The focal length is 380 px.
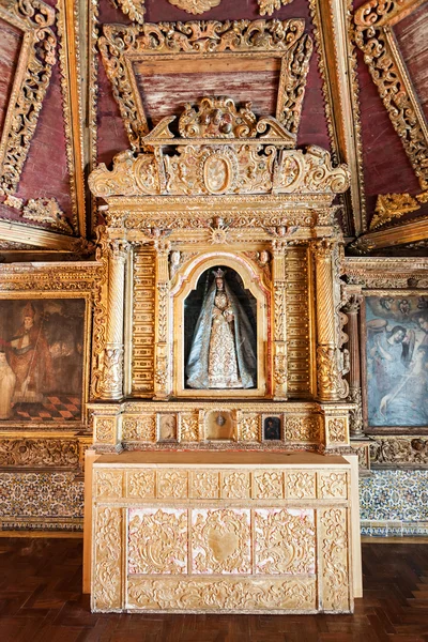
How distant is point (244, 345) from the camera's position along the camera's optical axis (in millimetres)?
4844

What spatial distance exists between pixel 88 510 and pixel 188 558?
135 centimetres

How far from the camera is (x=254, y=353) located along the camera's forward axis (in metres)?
4.81

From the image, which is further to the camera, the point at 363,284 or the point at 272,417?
the point at 363,284

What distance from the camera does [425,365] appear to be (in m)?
5.40

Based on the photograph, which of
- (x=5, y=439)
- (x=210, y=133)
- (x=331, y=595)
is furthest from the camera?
(x=5, y=439)

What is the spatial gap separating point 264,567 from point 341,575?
73cm

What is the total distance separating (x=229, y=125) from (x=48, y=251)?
3.13m

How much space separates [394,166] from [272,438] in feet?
12.1

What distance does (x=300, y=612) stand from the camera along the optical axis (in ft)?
11.9

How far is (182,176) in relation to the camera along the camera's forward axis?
15.2 feet

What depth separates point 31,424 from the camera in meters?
5.43

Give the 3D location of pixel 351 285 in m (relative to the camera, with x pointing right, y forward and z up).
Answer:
(1.93, 5.41, 0.50)

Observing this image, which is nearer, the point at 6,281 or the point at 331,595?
the point at 331,595

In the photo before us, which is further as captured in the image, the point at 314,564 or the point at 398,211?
the point at 398,211

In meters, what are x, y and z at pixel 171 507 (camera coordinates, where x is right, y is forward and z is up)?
(-0.42, 3.81, -1.85)

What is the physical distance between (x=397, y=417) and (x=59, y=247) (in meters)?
5.30

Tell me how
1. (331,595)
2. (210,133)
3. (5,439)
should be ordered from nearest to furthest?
(331,595) → (210,133) → (5,439)

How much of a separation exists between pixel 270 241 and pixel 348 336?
1.84 m

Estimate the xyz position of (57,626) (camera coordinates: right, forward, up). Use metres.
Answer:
(-1.42, 3.47, -2.76)

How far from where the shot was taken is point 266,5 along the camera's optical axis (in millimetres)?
3910

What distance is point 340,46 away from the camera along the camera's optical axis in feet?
13.4

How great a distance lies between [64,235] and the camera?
534 cm
